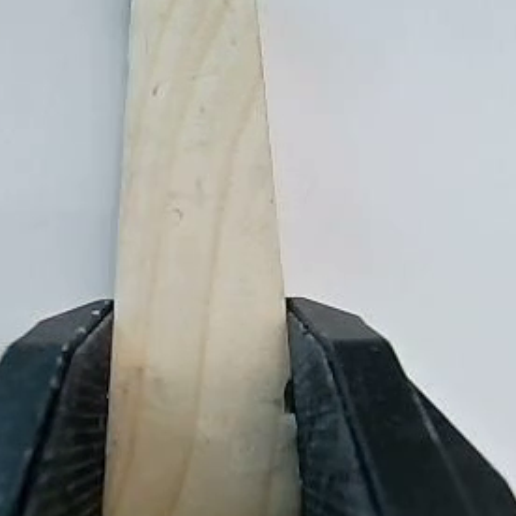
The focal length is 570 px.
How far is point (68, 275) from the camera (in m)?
0.117
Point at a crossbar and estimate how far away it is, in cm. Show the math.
Location: (197, 167)
Edges: (118, 241), (279, 241)
Size in pixels = 279 - 118 = 161 px
True size ≈ 2.8 cm
Distance from the camera = focal length × true size / size in pixels = 570 × 2.8 / 161 = 9.9 cm
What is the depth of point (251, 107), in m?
0.112
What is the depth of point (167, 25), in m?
0.121
